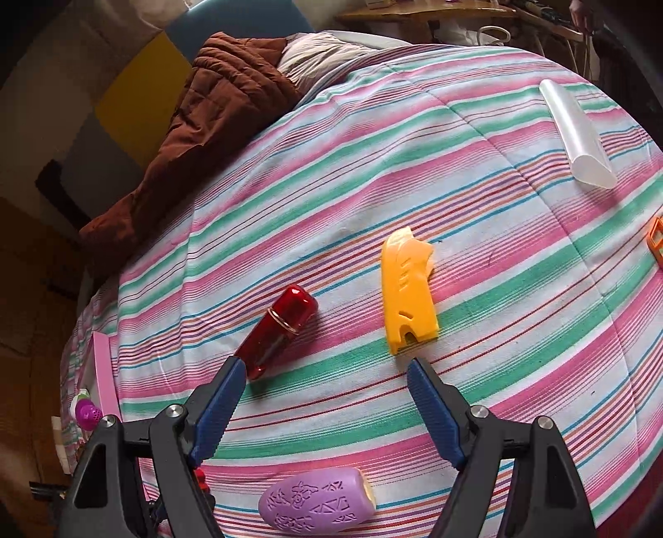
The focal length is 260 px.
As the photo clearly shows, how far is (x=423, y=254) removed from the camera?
12.9 cm

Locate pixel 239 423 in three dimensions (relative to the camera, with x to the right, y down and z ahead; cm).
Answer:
(-6.4, 10.0, 16.2)

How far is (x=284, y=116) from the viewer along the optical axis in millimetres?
306

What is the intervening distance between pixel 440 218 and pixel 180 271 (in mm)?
266

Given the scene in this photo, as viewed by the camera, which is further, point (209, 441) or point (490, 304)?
point (490, 304)

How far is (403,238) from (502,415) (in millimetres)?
116

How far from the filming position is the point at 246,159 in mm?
281

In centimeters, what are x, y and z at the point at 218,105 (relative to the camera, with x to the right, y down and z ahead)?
(-15.6, -26.7, 27.5)

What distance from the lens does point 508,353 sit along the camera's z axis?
0.111 m

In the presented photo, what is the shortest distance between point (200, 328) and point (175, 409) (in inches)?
6.18

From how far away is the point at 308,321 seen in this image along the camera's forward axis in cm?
17.1

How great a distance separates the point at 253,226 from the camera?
230mm

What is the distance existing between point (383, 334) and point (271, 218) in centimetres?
14.5

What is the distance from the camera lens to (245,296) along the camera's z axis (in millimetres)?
201

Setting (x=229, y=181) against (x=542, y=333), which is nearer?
(x=542, y=333)

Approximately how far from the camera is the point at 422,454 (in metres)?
0.111

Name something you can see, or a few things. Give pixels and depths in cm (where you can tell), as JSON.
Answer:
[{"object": "red cylinder", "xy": [279, 331], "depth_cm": 15.4}, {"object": "purple egg-shaped case", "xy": [317, 505], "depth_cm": 9.7}, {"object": "clear tube", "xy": [576, 133]}]

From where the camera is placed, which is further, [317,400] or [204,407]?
[317,400]
